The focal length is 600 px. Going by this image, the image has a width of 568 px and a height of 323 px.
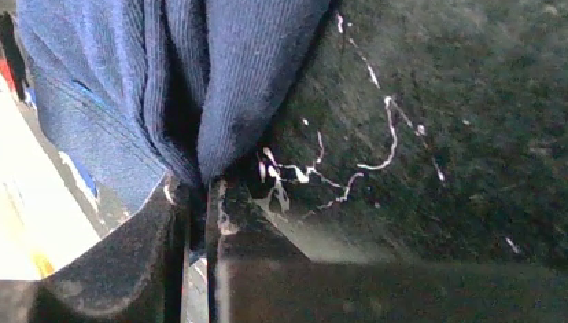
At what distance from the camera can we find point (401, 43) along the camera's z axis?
0.274 ft

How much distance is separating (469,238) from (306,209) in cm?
4.3

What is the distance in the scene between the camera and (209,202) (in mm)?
120

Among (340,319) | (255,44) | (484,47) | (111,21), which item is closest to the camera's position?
(340,319)

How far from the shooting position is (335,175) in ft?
0.37

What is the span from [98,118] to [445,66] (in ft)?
0.35

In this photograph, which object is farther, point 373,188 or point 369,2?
point 373,188

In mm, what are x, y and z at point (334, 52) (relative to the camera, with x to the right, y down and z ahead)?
(8, -18, 97)

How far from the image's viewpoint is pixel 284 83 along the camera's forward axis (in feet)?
0.35

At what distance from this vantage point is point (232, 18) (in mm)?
99

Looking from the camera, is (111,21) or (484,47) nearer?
(484,47)

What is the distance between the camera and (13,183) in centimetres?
74.1

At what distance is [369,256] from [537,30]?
61 millimetres

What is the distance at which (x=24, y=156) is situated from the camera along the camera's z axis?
50.9cm

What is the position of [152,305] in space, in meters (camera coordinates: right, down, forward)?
(-0.016, 0.017, 0.070)

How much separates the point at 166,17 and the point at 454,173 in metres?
0.06

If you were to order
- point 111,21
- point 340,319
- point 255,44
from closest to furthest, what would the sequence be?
point 340,319, point 255,44, point 111,21

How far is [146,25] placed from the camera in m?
0.11

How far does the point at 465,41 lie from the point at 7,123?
50.7 cm

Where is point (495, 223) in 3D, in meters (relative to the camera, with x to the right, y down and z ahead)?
(0.029, 0.008, 0.086)

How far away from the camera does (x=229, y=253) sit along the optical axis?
8.7cm

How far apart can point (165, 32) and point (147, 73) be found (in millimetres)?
12
